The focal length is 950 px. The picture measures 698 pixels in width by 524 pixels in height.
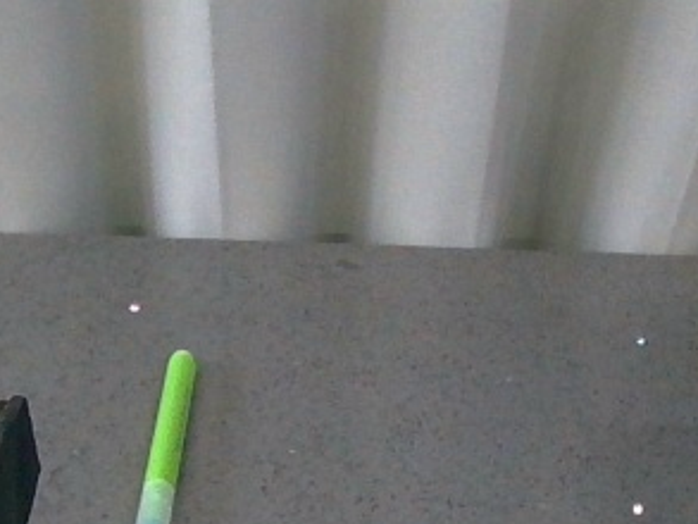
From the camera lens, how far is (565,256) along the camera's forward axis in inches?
26.40

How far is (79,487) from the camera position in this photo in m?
0.46

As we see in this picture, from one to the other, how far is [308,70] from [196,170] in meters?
0.10

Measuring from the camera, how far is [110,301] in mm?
593

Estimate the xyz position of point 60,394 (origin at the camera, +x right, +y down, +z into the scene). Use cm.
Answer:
(-15.8, 7.2, 51.7)

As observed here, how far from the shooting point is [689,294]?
0.64 m

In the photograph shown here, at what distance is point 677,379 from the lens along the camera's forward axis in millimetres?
559

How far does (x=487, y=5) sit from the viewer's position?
56.1 cm

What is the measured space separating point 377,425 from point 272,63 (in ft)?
0.76

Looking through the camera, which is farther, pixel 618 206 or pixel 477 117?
pixel 618 206

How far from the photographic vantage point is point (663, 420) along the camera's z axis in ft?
1.74

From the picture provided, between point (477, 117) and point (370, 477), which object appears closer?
point (370, 477)

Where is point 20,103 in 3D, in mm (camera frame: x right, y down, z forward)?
(-212, -102, 604)

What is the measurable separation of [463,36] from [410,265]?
15.9 centimetres

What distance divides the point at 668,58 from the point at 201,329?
0.34m

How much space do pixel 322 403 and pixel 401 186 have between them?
186mm

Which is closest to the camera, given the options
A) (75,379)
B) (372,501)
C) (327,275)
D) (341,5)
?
(372,501)

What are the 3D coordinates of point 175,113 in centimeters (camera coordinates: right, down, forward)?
(-11.1, -9.5, 60.3)

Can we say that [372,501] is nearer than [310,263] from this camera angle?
Yes

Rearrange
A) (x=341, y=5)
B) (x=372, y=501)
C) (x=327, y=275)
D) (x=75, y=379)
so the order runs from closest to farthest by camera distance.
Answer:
1. (x=372, y=501)
2. (x=75, y=379)
3. (x=341, y=5)
4. (x=327, y=275)

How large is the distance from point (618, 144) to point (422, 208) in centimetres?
13.9

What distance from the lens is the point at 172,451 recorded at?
475 mm

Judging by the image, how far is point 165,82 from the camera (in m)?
0.59
